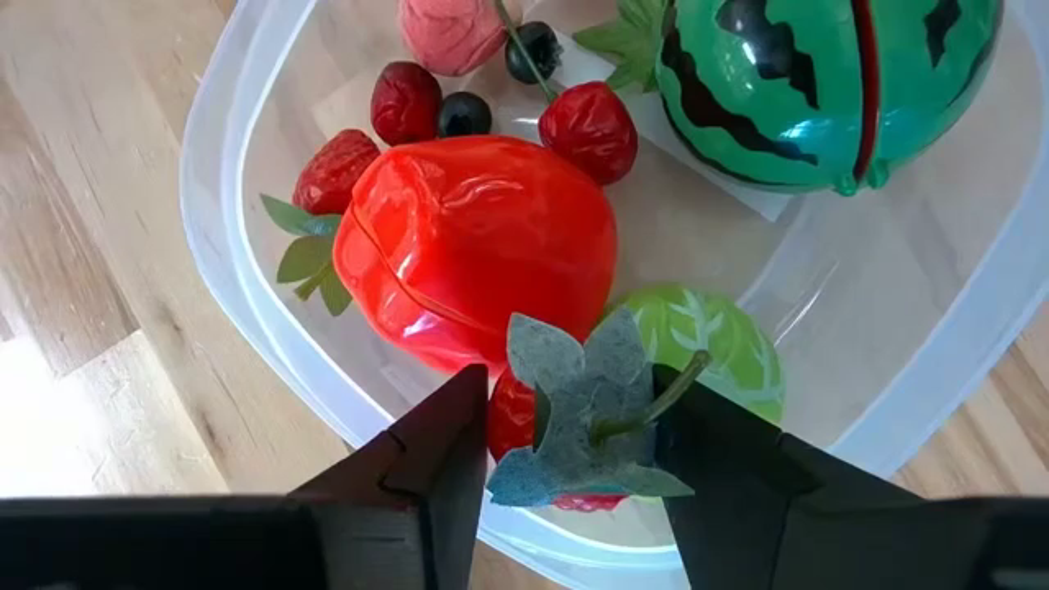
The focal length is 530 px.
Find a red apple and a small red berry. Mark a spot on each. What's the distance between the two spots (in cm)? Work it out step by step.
Red apple: pixel (476, 246), depth: about 9.9 cm
Small red berry: pixel (523, 415), depth: about 8.7 cm
Gap in the image plane: about 3.0 cm
Depth gap = 9.9 - 8.7 = 1.2 cm
Distance = sqrt(gap in the image plane^2 + depth gap^2) = sqrt(3.0^2 + 1.2^2) = 3.2 cm
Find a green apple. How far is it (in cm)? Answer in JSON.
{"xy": [741, 358], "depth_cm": 11.4}
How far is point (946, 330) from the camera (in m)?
0.150
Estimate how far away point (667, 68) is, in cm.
11.6
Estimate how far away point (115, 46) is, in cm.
18.1
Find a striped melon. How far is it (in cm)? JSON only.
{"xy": [820, 82], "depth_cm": 9.6}
